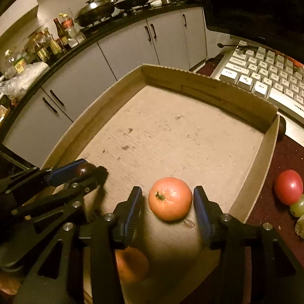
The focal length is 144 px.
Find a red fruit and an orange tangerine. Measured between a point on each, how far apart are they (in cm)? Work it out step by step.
Red fruit: pixel (288, 187), depth ~ 9.0 cm
Orange tangerine: pixel (170, 198), depth ~ 10.0 cm
Offset across the image ~ 10.4 cm
Depth offset = 10.0 - 9.0 = 1.0 cm
Straight-line distance = sqrt(offset across the image**2 + depth offset**2) = sqrt(10.4**2 + 1.0**2) = 10.4 cm
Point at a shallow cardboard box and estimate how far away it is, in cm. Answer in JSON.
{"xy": [206, 82], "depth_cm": 15.0}
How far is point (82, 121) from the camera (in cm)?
16.3
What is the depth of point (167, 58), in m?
0.975
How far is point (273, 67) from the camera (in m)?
0.146
